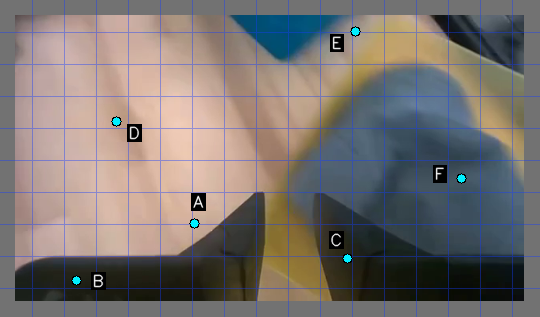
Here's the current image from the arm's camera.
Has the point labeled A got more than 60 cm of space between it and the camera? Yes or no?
no
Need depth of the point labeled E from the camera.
The depth is 31.8 cm.
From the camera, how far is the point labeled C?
Maybe 7.4 cm.
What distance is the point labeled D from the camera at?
Approximately 28.8 cm.
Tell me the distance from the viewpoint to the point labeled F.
Roughly 16.9 cm.
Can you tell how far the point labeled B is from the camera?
It's about 3.5 cm away.
